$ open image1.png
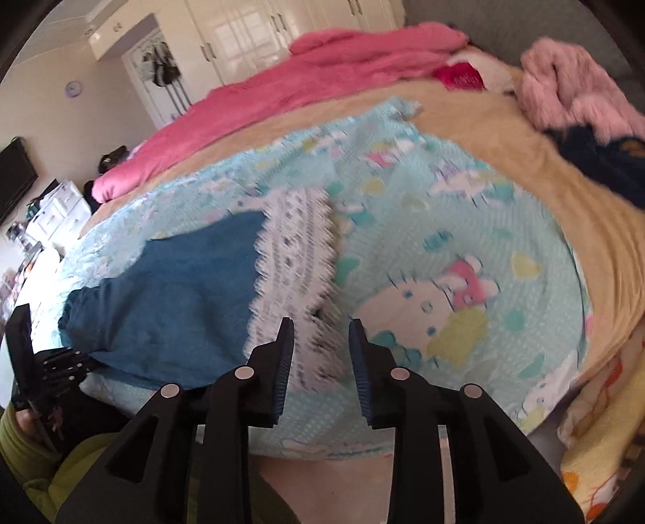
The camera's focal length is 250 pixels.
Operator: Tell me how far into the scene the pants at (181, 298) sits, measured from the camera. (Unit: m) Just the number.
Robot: 0.23
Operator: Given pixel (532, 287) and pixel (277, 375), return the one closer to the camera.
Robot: pixel (277, 375)
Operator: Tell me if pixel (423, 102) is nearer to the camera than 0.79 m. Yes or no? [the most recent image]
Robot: Yes.
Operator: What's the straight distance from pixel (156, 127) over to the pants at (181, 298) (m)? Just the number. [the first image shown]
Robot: 3.87
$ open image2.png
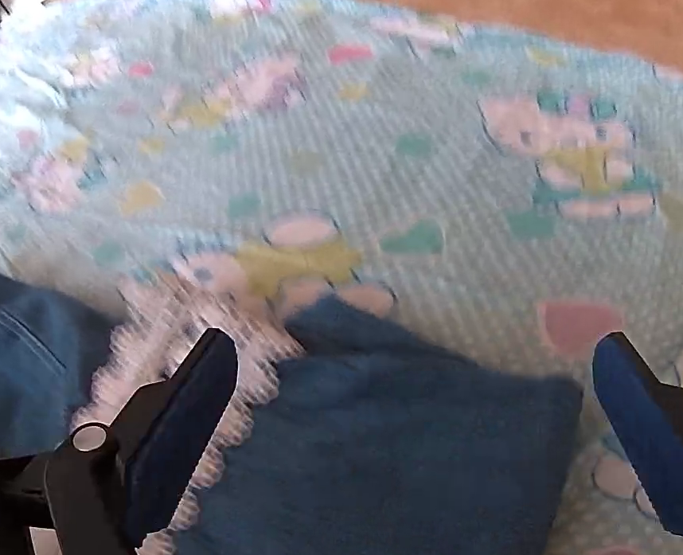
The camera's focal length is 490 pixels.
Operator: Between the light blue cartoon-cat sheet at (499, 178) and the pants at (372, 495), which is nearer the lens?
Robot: pants
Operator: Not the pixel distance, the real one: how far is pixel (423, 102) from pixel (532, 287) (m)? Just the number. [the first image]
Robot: 0.54
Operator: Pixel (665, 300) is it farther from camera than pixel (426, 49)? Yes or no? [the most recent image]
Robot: No.
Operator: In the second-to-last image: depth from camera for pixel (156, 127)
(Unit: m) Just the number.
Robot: 2.62
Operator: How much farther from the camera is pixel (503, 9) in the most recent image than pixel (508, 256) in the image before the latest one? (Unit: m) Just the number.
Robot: 0.19
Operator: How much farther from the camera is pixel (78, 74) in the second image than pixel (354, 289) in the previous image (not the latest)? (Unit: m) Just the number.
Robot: 0.25
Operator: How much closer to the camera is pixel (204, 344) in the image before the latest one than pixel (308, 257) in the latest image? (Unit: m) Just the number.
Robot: 0.04
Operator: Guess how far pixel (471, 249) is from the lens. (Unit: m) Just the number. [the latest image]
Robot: 0.22
